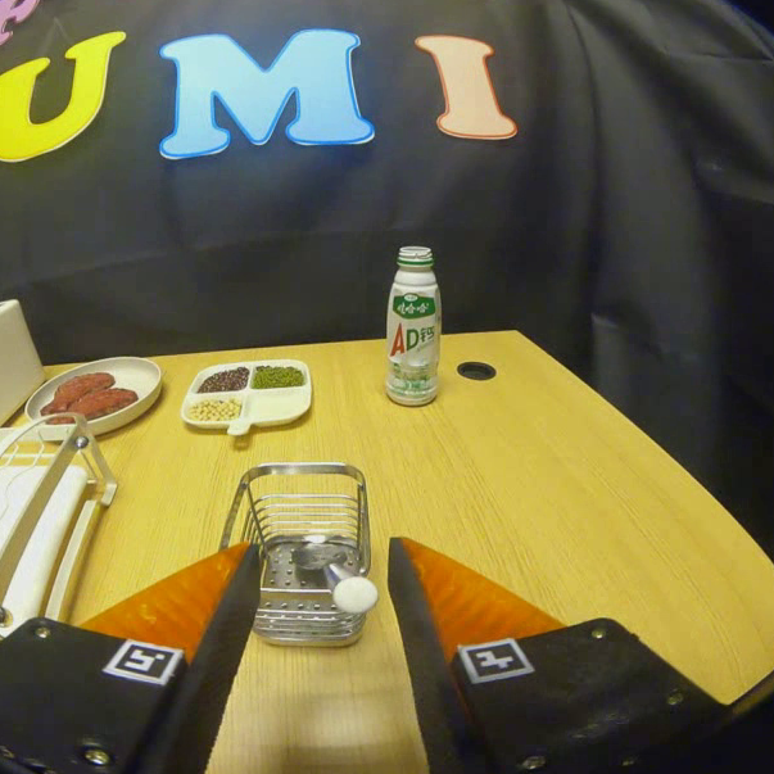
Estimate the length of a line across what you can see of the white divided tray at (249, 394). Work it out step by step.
Real span: about 16.9 cm
Opposite edges: (181, 405), (312, 391)
Apparent span = sqrt((312 - 181)^2 + (405 - 391)^2) = 132 px
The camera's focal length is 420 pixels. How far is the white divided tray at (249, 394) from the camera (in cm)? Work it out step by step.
Depth = focal length * real span / apparent span = 420 * 16.9 / 132 = 53.8 cm
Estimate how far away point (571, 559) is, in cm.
25.2
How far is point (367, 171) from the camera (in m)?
0.611
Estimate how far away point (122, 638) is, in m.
0.068
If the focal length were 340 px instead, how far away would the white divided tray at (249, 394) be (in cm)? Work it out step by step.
Depth = focal length * real span / apparent span = 340 * 16.9 / 132 = 43.5 cm
